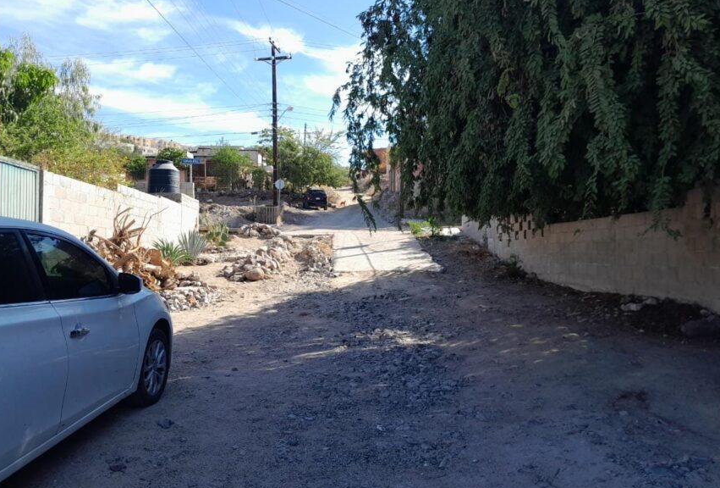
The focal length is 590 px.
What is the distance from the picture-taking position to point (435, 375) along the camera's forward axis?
6.67 m

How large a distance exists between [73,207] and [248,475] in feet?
29.4

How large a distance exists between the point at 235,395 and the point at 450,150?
12.5ft

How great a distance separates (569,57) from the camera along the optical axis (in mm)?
5255

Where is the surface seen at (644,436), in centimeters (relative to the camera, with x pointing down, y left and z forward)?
(149, -220, 456)

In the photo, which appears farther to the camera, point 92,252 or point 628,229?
point 628,229

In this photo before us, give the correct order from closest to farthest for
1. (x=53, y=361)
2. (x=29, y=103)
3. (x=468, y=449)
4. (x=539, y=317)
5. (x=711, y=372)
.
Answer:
1. (x=53, y=361)
2. (x=468, y=449)
3. (x=711, y=372)
4. (x=539, y=317)
5. (x=29, y=103)

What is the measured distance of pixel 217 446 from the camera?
450 centimetres

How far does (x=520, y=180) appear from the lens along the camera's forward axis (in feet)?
19.7

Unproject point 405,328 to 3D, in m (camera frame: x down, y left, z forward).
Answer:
(1.35, -0.73, 9.37)

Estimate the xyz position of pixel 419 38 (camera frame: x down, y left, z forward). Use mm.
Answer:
(-3041, -877, 8679)

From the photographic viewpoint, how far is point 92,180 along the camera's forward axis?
1370 cm

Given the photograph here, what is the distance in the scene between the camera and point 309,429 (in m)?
4.92

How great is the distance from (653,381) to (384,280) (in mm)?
9169

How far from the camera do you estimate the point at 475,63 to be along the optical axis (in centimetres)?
652

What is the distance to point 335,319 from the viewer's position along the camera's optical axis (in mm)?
10201

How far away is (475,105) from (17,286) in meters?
5.02

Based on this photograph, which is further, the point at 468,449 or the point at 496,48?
the point at 496,48

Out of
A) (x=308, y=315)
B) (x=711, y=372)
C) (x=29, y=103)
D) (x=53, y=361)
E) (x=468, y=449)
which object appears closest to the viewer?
(x=53, y=361)

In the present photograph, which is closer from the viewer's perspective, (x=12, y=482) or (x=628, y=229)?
(x=12, y=482)

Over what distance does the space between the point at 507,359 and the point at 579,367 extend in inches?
36.3

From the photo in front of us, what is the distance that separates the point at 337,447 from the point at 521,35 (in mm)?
4574

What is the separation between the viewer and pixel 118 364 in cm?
453
